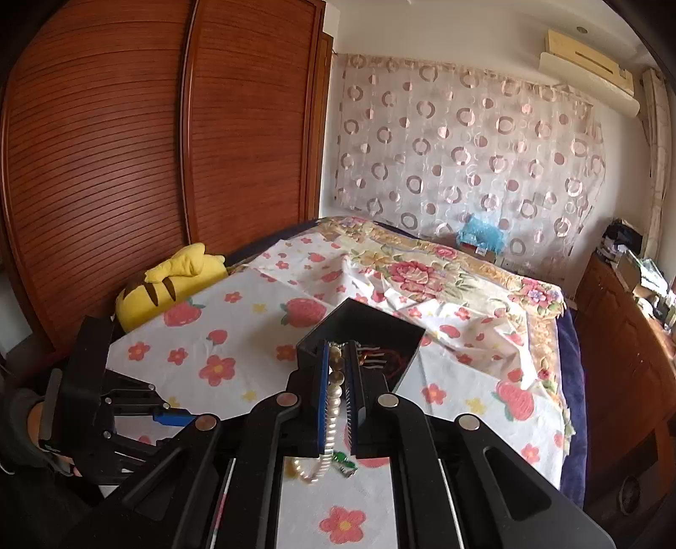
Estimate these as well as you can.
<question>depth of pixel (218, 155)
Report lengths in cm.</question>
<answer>~88.1 centimeters.</answer>
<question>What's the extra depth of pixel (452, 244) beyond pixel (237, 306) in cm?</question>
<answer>~158.3 centimeters.</answer>
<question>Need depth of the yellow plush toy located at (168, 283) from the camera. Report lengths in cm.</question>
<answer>~63.0 centimeters.</answer>
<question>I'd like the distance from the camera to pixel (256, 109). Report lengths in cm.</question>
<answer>~93.5 centimeters.</answer>
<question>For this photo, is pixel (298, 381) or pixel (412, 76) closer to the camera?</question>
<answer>Pixel (298, 381).</answer>
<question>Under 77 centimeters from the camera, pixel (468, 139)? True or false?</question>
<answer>False.</answer>
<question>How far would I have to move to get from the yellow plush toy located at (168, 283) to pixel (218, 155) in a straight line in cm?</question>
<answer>~55.5 centimeters.</answer>
